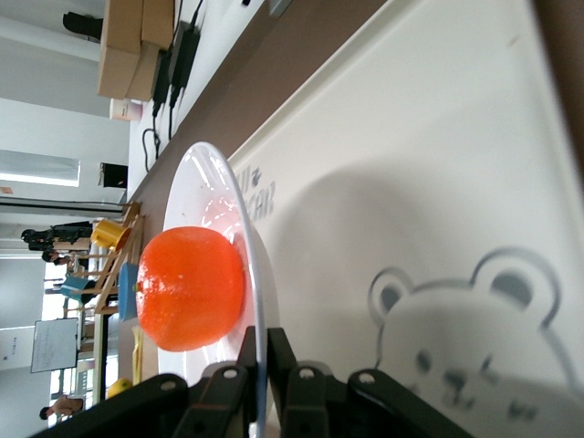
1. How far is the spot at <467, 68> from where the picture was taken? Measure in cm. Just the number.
17.6
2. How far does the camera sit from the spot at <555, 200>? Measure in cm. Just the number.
13.9
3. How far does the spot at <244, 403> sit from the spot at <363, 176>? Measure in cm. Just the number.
16.2
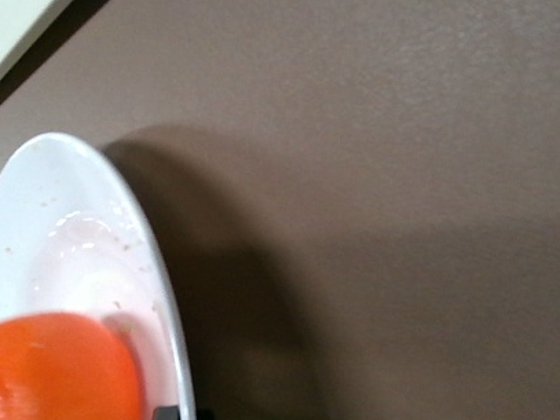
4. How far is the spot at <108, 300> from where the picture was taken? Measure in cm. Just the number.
21.3
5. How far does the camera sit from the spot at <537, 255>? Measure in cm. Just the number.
10.9
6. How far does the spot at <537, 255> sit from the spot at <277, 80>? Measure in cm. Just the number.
7.9
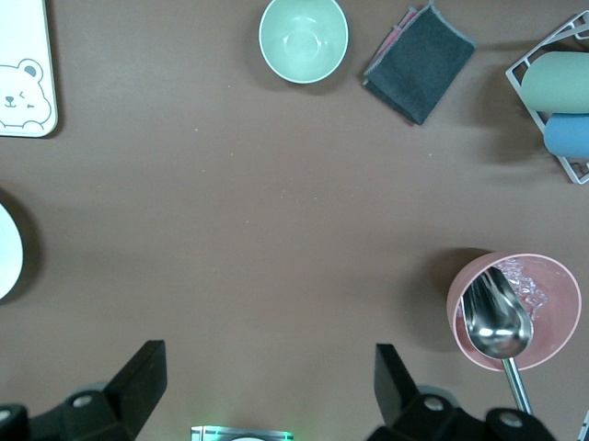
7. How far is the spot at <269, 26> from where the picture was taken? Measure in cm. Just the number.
49.4
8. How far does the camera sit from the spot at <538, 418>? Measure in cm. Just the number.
69.4
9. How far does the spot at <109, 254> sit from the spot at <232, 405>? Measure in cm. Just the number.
35.6
